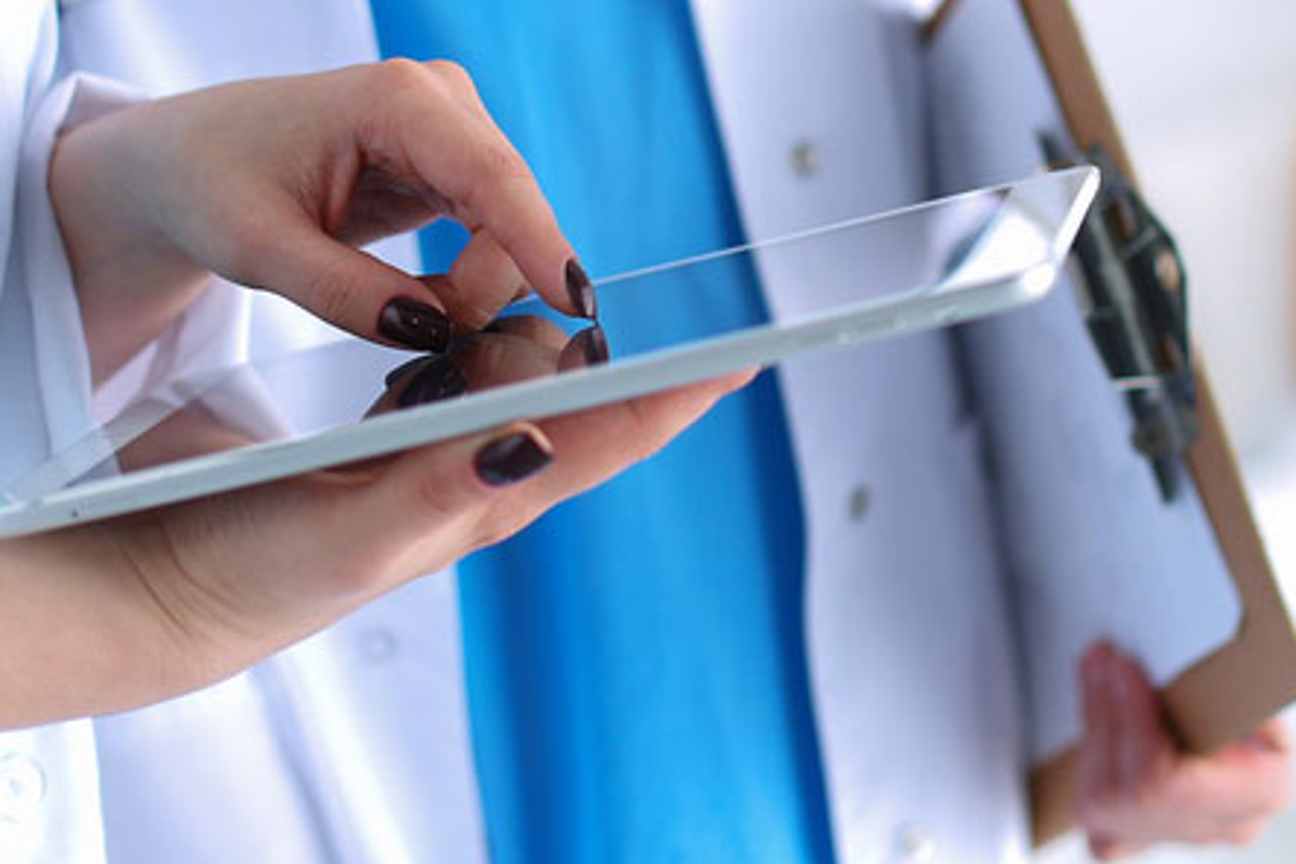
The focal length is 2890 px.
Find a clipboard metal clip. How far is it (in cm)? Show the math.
Pixel: (1136, 313)
Opposite edges: (1093, 147), (1180, 491)
Size in the image = √((1180 − 1093)² + (491 − 147)²) = 355 px
Actual size ≈ 9.2 cm
Distance = focal length × actual size ÷ size in the image = 2890 × 9.2 ÷ 355 = 74.9 cm
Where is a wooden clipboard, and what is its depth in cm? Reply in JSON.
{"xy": [1206, 459], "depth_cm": 73.8}
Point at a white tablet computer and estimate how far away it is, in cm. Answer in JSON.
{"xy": [561, 351], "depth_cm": 59.2}
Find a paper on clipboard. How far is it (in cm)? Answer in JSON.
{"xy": [1075, 427], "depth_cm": 80.6}
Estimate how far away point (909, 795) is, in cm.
82.8
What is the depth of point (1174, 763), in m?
0.798
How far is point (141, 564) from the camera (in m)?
0.590
